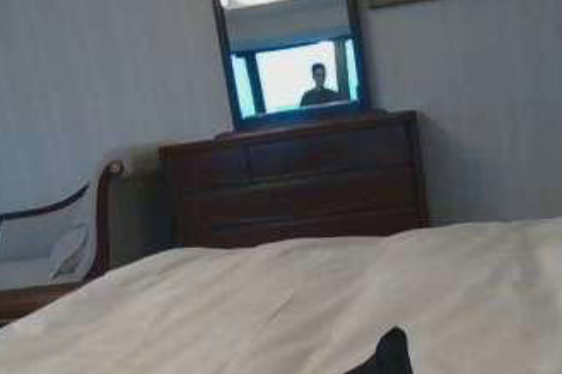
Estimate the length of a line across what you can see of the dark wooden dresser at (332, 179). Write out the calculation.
True size ~ 112.2 cm
Opposite edges: (171, 199), (420, 169)
Size in pixels = sqrt((420 - 171)**2 + (199 - 169)**2) = 251 px
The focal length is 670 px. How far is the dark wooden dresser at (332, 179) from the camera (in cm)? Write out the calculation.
Distance from the camera = focal length * true size / size in pixels = 670 * 112.2 / 251 = 299.5 cm
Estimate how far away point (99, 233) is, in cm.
284.3
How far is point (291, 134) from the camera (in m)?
2.890
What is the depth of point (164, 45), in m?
3.343
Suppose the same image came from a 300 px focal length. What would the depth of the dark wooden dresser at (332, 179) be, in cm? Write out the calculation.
Distance from the camera = focal length * true size / size in pixels = 300 * 112.2 / 251 = 134.1 cm
